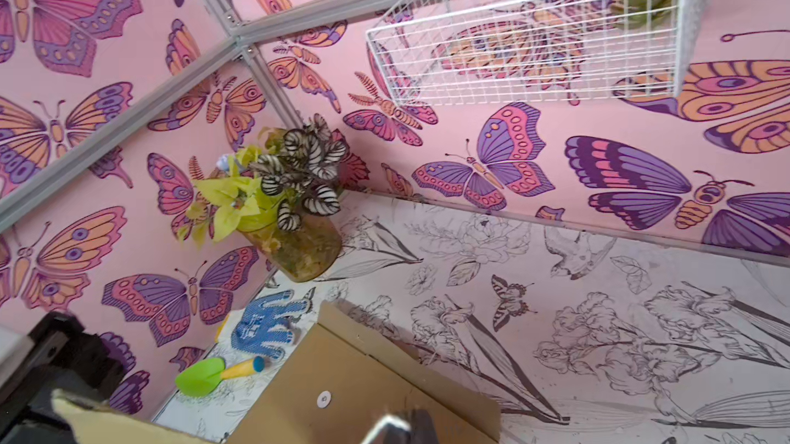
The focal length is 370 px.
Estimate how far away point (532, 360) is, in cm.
50.4
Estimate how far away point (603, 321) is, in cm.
50.3
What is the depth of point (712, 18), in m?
0.367
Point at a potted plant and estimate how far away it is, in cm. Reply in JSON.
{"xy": [272, 195], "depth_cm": 60.8}
